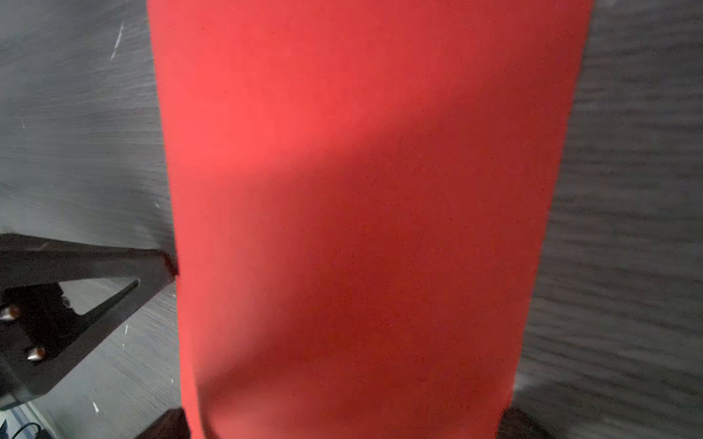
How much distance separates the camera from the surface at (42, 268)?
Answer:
0.142 metres.
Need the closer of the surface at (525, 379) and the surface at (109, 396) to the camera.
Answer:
The surface at (525, 379).
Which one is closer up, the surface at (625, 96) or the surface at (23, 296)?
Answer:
The surface at (625, 96).
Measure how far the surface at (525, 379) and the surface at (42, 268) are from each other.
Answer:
0.194 metres.
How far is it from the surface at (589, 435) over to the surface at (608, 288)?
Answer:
0.037 metres.
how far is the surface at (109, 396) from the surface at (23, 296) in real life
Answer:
0.177 metres.
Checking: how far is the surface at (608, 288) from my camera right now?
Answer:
0.077 metres.
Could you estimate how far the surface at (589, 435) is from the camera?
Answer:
0.081 metres.
